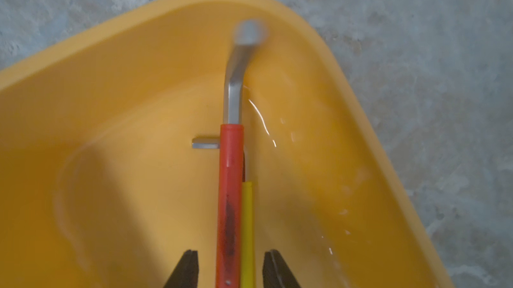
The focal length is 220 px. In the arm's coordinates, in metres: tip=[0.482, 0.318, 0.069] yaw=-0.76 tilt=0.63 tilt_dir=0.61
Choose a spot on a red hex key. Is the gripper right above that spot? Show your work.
Red hex key: at (230, 182)
Where the gripper would land: (227, 241)
Offset right in the picture ≈ 0.001 m
Offset up in the picture ≈ 0.029 m
Picture right, in the arm's axes = (cos(yaw), sin(yaw)) = (cos(-0.76), sin(-0.76)) = (0.725, -0.689)
Picture up, in the arm's axes = (-sin(yaw), cos(yaw)) = (0.689, 0.725)
Move = offset right · picture right + offset up · picture up = 0.001 · (0.725, -0.689) + 0.029 · (0.689, 0.725) = (0.021, 0.020) m
Target = tip + move = (0.482, 0.318) + (0.021, 0.020) = (0.503, 0.338) m
Distance to move = √(0.021² + 0.020²) = 0.029 m
Lined up (within 0.02 m)? 0.029 ≥ 0.02, so no
